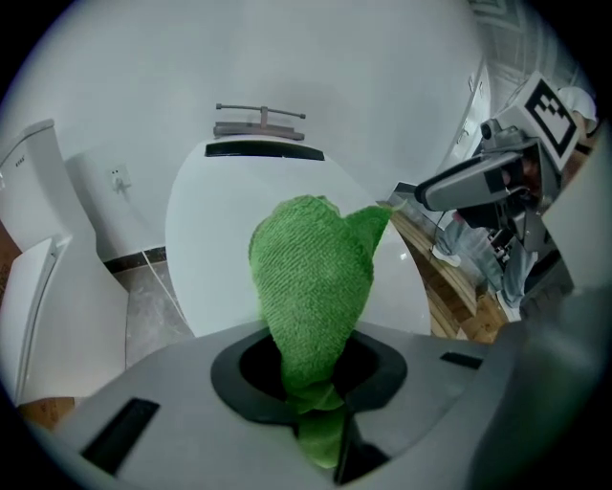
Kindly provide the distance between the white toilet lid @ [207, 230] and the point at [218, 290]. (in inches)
Approx. 3.0 inches
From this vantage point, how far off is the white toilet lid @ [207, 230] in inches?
Approx. 6.0 inches
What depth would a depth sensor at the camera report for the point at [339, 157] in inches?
Approx. 26.3 inches
